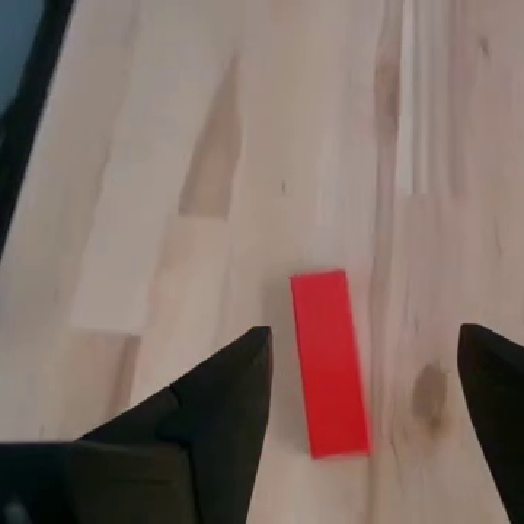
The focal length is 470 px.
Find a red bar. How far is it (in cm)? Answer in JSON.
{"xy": [329, 361], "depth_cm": 23.1}
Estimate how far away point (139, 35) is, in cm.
30.9
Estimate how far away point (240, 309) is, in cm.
25.2
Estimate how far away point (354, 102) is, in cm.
28.3
